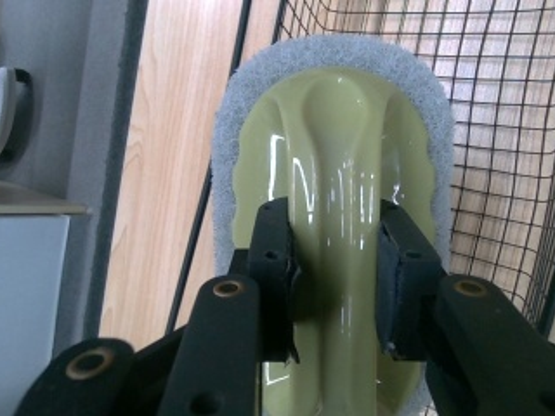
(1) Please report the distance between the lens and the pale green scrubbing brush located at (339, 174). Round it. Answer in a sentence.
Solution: It's 0.1 metres away.
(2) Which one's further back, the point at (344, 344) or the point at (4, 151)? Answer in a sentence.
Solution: The point at (4, 151) is further.
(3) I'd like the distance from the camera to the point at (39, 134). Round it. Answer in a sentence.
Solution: The point at (39, 134) sits about 1.6 metres away.
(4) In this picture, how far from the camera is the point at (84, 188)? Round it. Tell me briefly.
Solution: 1.4 metres.
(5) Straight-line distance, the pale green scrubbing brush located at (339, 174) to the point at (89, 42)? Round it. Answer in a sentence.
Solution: I get 1.6 metres.
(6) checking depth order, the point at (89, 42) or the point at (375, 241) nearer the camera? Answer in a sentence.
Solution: The nearer one is the point at (375, 241).
